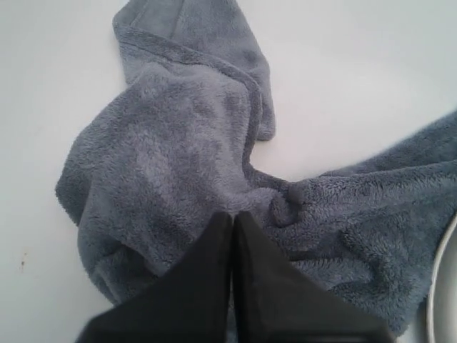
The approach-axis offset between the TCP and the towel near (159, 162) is 0.117 m.
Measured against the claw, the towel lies left.
